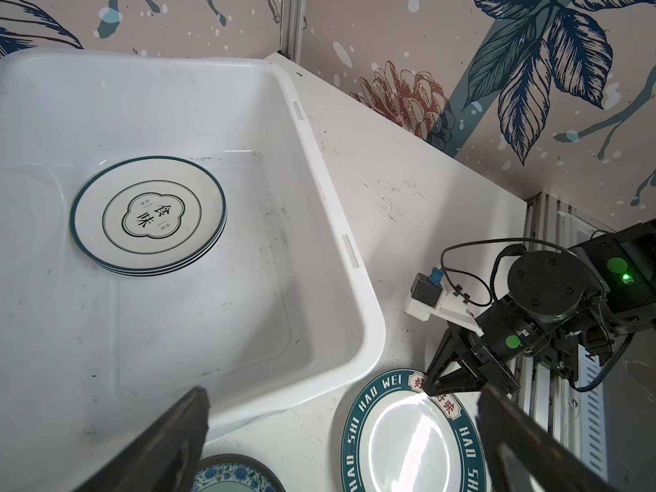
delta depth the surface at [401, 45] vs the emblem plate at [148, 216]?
roughly 19.3 centimeters
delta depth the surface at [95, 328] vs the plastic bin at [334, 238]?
roughly 4.6 centimeters
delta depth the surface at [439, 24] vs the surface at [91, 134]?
roughly 13.1 centimeters
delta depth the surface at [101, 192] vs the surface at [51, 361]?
roughly 7.8 centimeters
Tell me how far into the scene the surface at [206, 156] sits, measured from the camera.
roughly 48.5 centimeters
